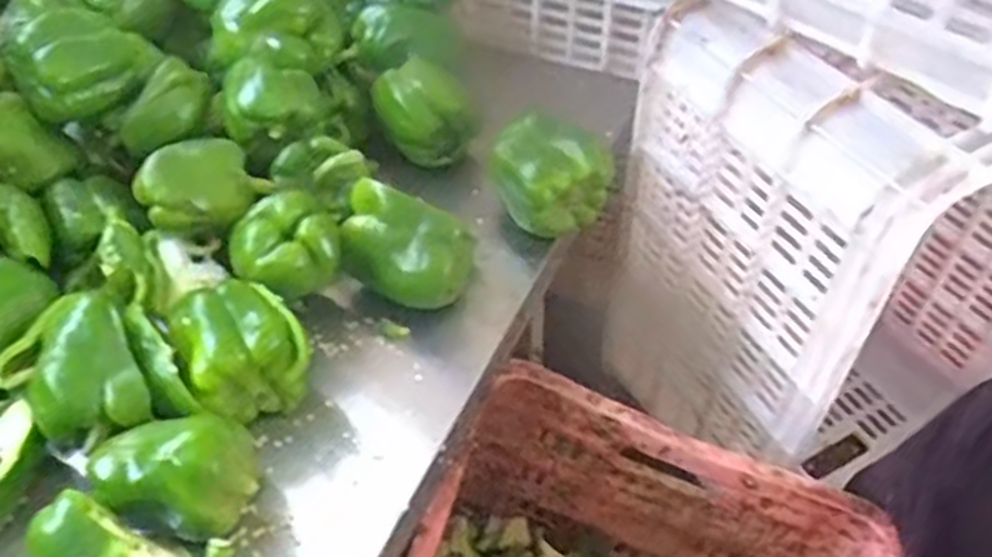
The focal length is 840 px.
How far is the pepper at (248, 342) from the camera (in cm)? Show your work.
Endpoints: (225, 279), (277, 413)
Physical span ≈ 9.4 cm
Span in the image = sqrt((277 - 225)^2 + (413 - 279)^2) = 144 px
Depth = focal length * physical span / span in the image = 840 * 9.4 / 144 = 54.8 cm
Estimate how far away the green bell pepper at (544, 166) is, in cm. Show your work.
Endpoints: (546, 113), (546, 238)
Physical span ≈ 10.0 cm
Span in the image = 238 - 113 = 125 px
Depth = focal length * physical span / span in the image = 840 * 10.0 / 125 = 67.2 cm
